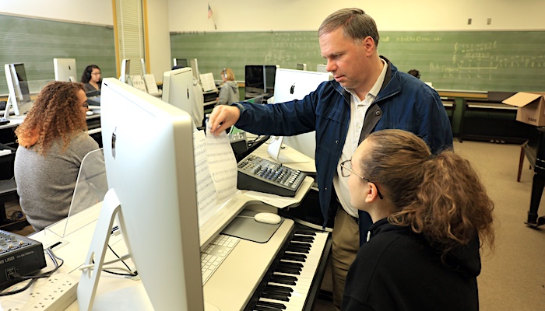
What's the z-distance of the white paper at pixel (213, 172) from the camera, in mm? 1568 millimetres from the camera.
